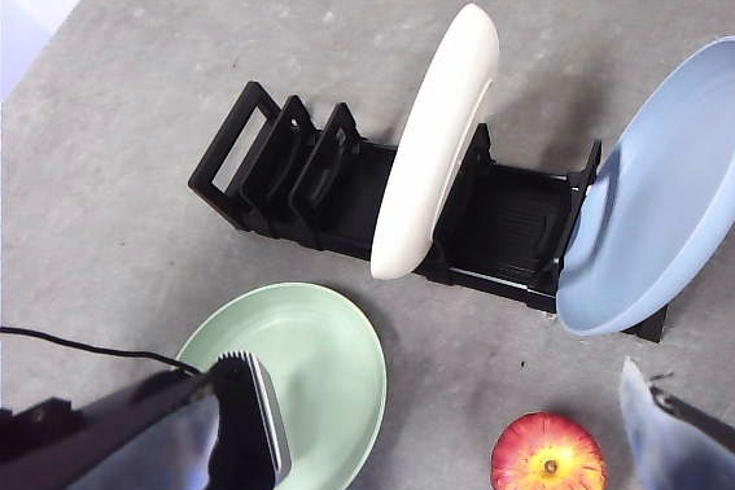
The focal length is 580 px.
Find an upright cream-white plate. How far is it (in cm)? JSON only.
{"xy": [433, 135], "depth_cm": 32.1}
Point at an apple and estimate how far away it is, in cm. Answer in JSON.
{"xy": [548, 471], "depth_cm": 34.9}
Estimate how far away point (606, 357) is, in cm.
42.8
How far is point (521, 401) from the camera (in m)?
0.43
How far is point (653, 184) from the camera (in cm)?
39.0
